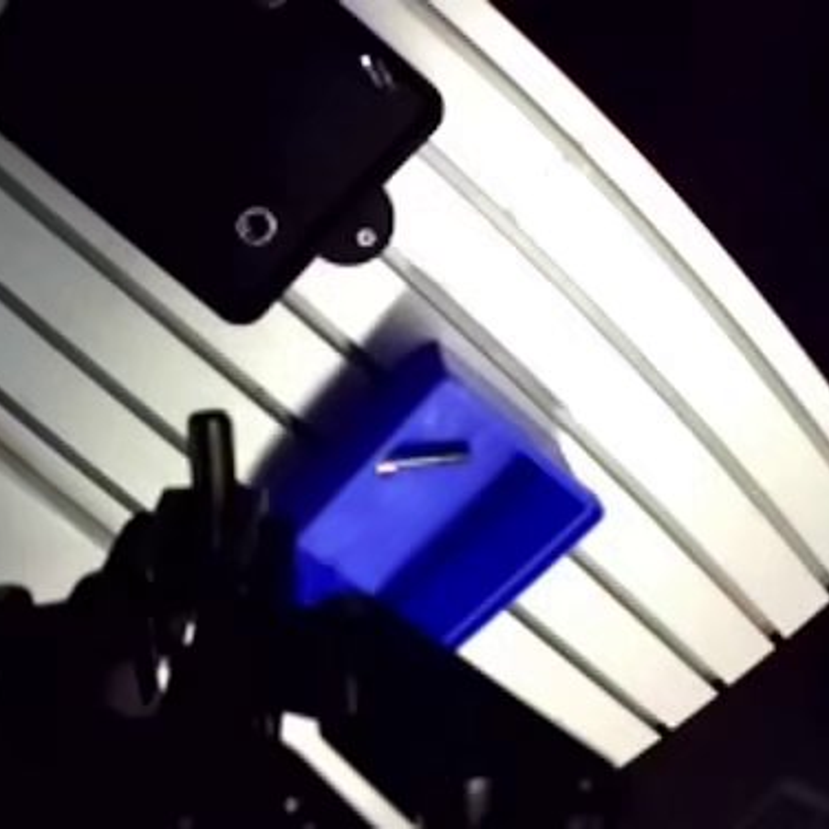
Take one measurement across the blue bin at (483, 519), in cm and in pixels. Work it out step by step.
Physical span ≈ 13.1 cm
Edge pixels: (332, 422), (504, 608)
Apparent span = sqrt((504 - 332)^2 + (608 - 422)^2) = 253 px
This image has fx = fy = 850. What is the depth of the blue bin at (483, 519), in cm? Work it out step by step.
Depth = focal length * physical span / apparent span = 850 * 13.1 / 253 = 44.0 cm
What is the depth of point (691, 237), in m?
0.399
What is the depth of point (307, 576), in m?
0.457
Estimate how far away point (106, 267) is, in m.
0.416
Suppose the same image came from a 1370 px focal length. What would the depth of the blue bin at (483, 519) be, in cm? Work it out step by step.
Depth = focal length * physical span / apparent span = 1370 * 13.1 / 253 = 70.9 cm
